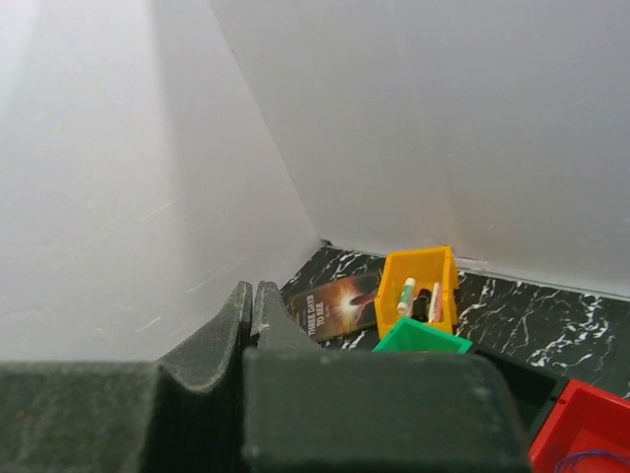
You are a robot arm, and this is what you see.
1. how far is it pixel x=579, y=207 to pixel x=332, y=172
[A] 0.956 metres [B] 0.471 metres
B
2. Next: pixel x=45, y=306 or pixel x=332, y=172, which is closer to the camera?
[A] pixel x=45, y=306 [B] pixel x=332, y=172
A
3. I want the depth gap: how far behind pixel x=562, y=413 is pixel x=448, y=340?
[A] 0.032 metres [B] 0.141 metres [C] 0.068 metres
B
